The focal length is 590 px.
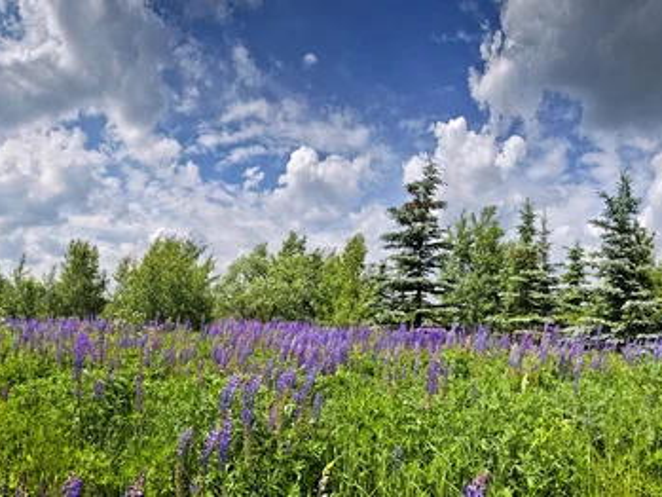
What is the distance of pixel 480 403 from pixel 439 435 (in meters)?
1.04

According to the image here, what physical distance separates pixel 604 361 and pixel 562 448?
5554 mm

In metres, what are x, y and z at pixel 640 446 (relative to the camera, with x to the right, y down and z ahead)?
(3.07, 1.97, 5.81)

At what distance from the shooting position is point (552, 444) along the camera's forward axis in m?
5.22

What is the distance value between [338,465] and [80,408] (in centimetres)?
303

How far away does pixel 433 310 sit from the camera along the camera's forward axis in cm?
2125

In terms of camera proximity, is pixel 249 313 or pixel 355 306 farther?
pixel 249 313

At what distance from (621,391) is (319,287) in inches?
885

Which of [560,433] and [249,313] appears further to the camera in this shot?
[249,313]

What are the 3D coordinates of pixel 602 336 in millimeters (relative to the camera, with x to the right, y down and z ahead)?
(6900, 2248, 14902)

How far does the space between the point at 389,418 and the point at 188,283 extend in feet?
47.8

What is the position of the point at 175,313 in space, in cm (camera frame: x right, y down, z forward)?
(-493, 209, 1905)

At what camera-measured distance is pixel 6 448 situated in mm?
5622

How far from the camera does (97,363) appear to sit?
369 inches

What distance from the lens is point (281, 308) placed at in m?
30.1

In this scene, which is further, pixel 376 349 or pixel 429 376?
pixel 376 349

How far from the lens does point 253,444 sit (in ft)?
15.2

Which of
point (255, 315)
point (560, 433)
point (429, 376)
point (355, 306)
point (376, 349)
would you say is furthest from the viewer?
point (255, 315)

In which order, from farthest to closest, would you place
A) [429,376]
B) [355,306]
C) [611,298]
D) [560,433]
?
[355,306]
[611,298]
[429,376]
[560,433]

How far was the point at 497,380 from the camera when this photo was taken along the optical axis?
8.44 meters

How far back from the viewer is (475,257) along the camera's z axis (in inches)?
822

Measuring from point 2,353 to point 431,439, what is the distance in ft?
29.4

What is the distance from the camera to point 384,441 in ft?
16.8
